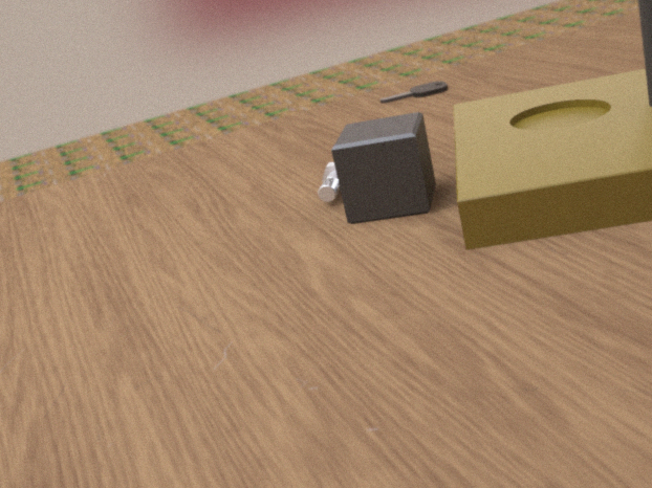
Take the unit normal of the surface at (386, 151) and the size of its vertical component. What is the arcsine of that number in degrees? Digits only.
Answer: 0
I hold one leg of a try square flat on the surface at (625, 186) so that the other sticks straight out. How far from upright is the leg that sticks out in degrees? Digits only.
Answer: 90
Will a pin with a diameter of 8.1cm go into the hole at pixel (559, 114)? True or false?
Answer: false
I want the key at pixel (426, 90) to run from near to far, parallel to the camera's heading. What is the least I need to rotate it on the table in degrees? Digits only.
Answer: 86
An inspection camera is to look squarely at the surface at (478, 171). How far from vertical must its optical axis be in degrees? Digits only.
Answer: 0
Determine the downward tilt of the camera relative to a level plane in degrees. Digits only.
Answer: 20
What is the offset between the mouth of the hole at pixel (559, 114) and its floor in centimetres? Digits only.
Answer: 0.3
